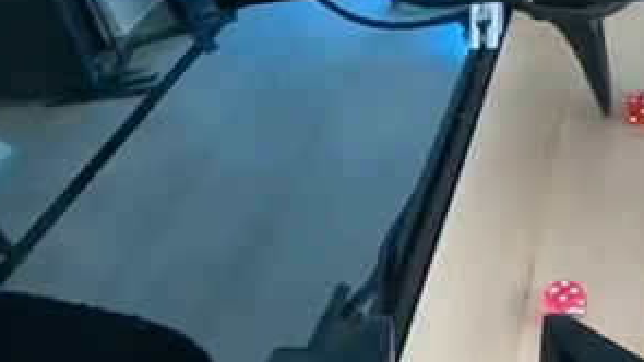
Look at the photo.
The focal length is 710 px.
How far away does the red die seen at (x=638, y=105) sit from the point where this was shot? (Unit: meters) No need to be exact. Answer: 0.37m
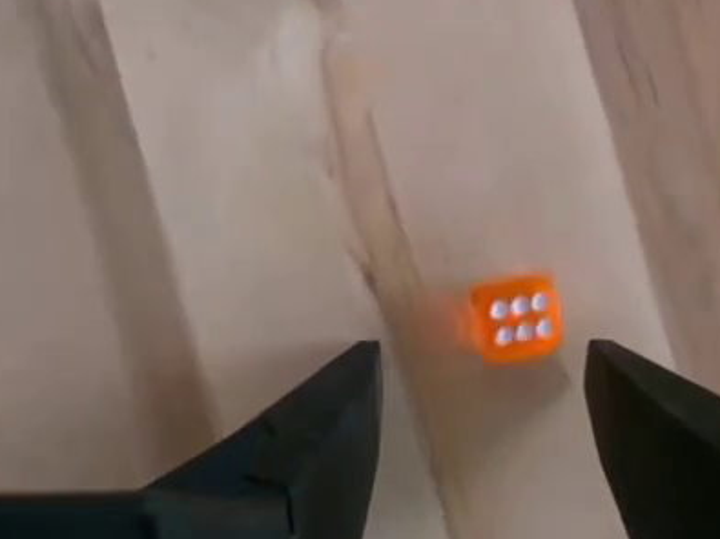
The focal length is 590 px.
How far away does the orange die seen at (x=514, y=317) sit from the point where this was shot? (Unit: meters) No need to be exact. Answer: 0.11m
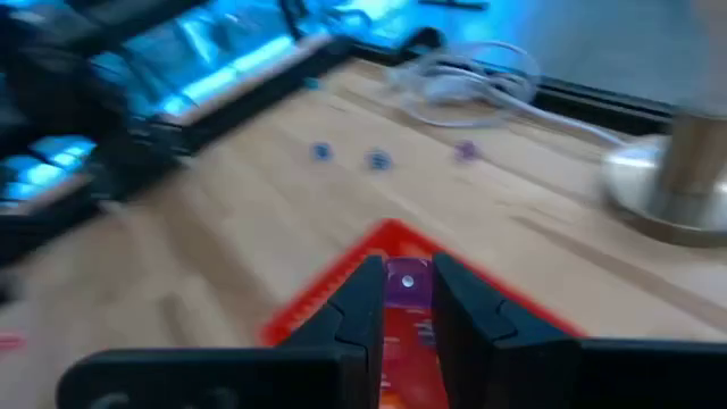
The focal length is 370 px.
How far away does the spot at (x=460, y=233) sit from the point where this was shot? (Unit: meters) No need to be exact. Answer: 0.30m
